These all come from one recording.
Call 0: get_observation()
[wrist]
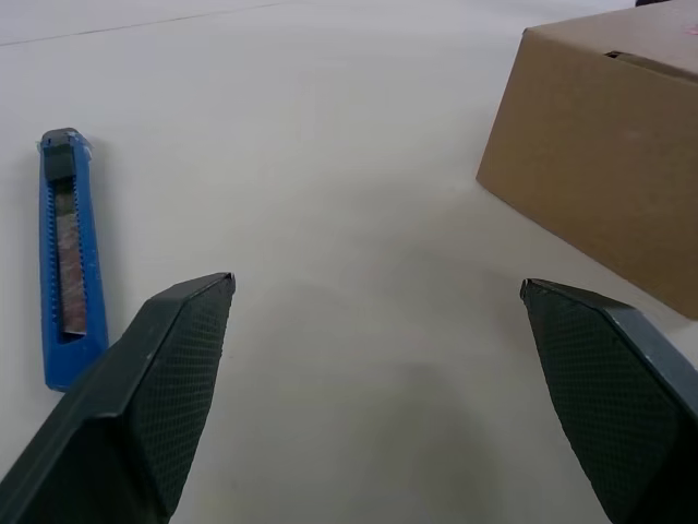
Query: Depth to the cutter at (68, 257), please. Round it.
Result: That's 12cm.
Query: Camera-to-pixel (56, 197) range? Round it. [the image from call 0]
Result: It's roughly 13cm from the lens.
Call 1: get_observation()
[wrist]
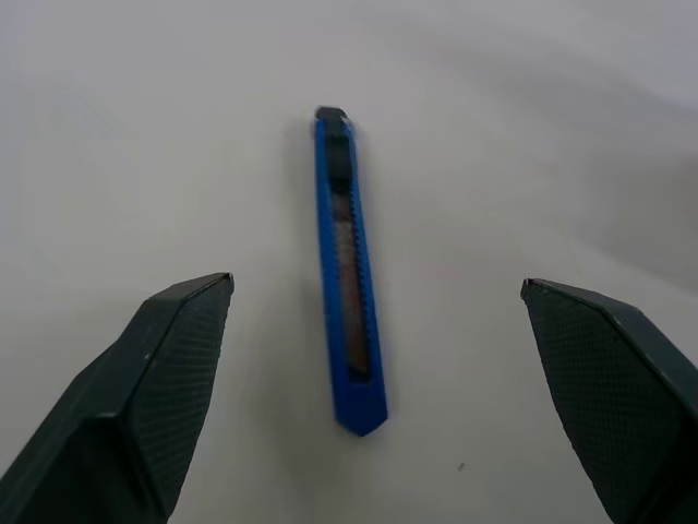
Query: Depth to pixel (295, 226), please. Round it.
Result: Close to 13cm.
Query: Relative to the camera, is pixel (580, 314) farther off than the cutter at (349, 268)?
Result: nope
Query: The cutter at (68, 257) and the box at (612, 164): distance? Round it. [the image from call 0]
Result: Approximately 15cm.
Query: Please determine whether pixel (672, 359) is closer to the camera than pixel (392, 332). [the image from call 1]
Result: yep
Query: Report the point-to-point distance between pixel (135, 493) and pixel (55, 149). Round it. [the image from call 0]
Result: 13cm
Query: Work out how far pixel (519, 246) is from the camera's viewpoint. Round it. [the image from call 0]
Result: Depth: 14cm.
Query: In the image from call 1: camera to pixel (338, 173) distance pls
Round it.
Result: 15cm or so.
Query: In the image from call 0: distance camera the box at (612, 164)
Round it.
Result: Depth: 12cm.
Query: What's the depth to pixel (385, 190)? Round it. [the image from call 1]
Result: The camera is 15cm from pixel (385, 190).
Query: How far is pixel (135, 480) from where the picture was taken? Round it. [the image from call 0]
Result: Pixel (135, 480) sits about 6cm away.
